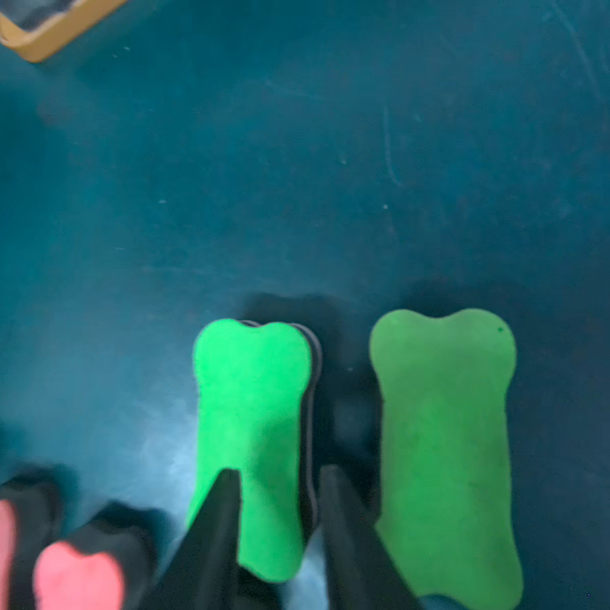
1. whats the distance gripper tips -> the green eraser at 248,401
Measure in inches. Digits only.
1
